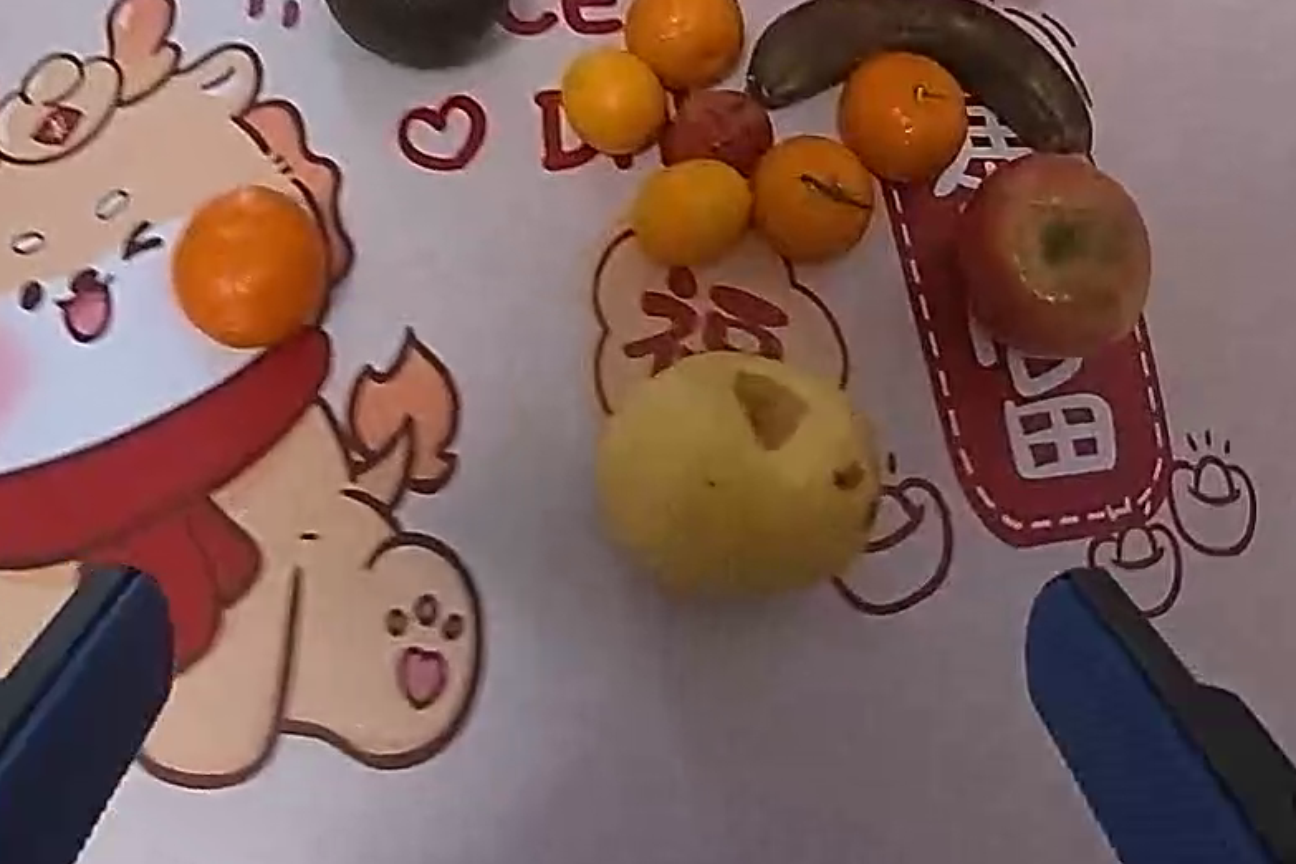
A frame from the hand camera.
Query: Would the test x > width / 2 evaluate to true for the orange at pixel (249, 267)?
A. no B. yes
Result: A. no
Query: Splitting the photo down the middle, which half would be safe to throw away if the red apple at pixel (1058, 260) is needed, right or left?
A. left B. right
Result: A. left
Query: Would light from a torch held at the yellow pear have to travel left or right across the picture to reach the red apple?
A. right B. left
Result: A. right
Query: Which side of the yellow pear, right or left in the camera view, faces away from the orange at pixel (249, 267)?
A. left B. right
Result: B. right
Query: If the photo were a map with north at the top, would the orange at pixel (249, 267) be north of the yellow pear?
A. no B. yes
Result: B. yes
